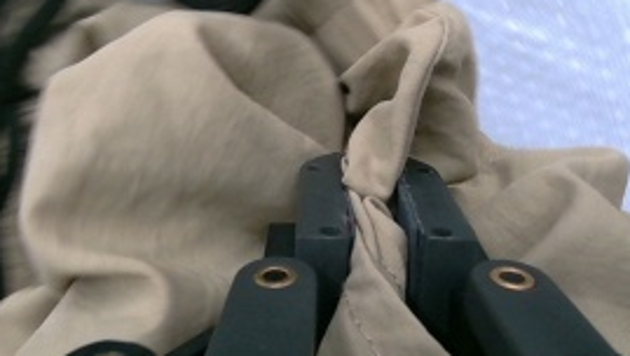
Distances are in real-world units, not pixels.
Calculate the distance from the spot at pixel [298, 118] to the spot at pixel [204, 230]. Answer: ~0.045 m
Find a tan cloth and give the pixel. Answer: [176, 134]
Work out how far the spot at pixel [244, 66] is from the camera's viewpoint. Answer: ~0.122 m
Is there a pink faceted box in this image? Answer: no
